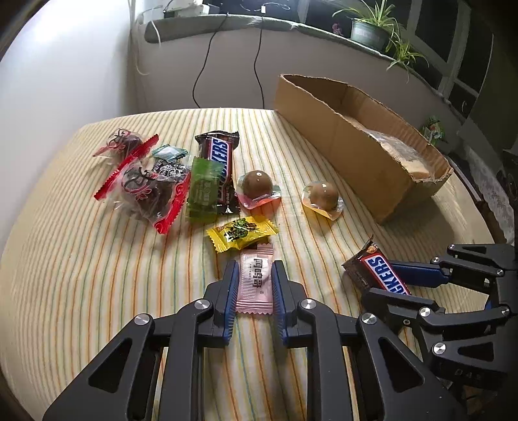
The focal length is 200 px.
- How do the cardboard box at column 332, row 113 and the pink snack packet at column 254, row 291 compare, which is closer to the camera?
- It's the pink snack packet.
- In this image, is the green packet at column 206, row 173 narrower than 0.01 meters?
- no
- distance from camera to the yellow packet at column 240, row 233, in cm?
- The depth is 13.5 centimeters.
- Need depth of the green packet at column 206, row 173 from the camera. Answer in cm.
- The camera is 14.0 centimeters from the green packet at column 206, row 173.
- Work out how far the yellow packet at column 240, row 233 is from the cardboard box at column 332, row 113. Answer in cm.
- About 15.6 centimeters.
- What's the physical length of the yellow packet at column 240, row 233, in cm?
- Looks like 4.6 centimeters.
